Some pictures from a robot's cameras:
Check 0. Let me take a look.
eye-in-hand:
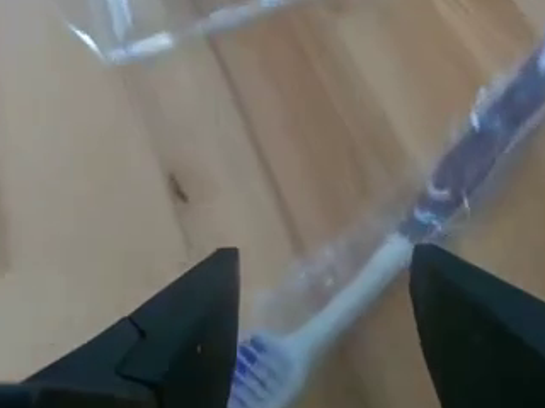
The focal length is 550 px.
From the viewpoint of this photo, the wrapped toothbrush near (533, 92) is 5.2 in away.
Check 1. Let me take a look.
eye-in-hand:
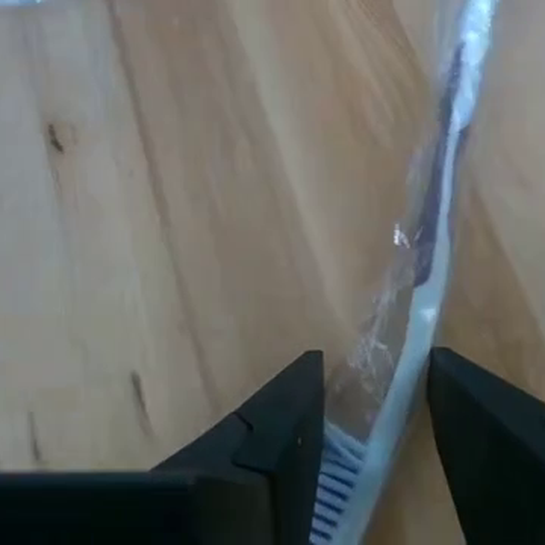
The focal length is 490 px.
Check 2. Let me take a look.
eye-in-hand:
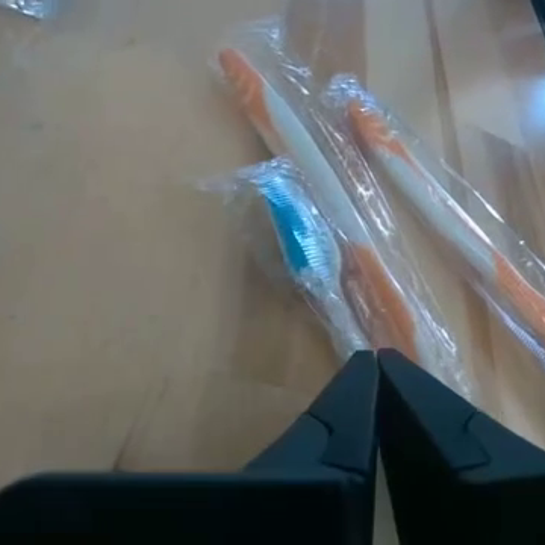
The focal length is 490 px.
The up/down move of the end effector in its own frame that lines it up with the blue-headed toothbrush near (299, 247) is 0.8 in up.
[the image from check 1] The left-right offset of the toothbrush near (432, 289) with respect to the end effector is 0.5 in to the right.
